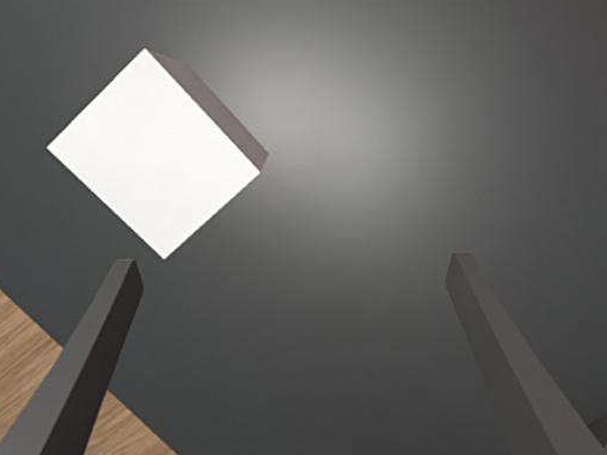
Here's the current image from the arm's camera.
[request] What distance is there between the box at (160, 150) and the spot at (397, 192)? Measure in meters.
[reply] 0.195
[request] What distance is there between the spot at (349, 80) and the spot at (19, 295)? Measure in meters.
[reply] 0.332
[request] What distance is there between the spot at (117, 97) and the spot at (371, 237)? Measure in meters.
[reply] 0.222
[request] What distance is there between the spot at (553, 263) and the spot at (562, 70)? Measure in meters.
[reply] 0.162
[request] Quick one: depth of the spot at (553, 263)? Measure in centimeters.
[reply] 37.1
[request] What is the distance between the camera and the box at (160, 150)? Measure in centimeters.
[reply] 23.9
